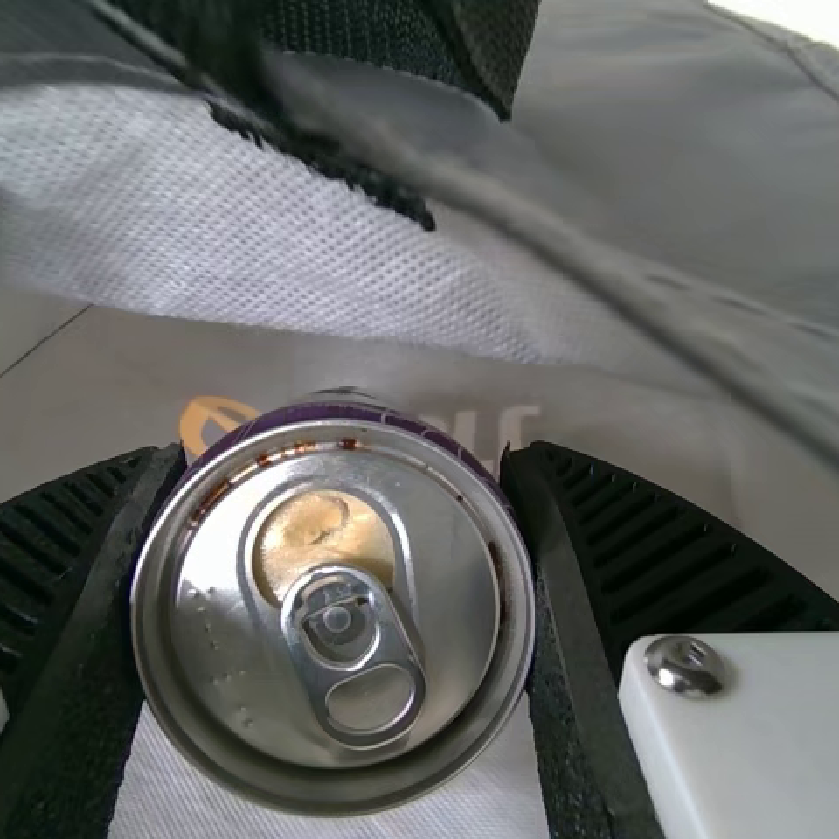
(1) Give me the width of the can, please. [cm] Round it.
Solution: 6 centimetres
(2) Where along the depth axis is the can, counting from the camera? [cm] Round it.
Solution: 9 centimetres
